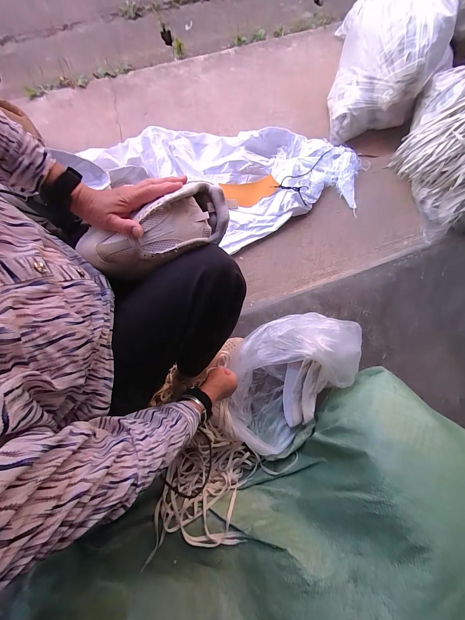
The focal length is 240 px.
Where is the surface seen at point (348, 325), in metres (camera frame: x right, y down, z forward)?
(0.296, 0.041, 0.612)

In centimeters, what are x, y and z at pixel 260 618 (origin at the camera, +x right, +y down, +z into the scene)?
(5.3, 59.4, 46.0)

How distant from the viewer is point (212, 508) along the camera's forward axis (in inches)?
22.83

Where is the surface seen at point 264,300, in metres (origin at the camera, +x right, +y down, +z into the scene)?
(0.109, -0.031, 0.800)

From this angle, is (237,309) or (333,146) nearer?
(237,309)

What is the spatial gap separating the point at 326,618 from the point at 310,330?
0.52 m

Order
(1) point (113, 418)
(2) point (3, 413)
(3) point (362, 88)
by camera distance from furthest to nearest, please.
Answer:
1. (3) point (362, 88)
2. (1) point (113, 418)
3. (2) point (3, 413)

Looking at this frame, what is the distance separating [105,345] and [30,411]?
0.15 metres

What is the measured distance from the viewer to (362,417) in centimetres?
53.2

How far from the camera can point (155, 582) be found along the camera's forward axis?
0.53 m

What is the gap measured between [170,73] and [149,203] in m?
1.14

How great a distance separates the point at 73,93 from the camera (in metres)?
1.01

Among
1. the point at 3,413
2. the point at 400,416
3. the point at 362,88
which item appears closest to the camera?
the point at 3,413

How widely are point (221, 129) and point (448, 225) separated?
36.95 inches

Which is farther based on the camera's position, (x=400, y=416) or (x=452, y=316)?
(x=452, y=316)

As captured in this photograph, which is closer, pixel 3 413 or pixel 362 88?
pixel 3 413

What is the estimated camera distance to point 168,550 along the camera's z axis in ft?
1.84

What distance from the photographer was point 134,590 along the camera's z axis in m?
0.52

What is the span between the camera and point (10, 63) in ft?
3.42

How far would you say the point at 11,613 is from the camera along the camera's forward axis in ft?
1.41

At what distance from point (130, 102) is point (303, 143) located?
2.502 feet

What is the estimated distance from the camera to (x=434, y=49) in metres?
0.77

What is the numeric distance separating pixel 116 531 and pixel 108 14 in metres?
2.10
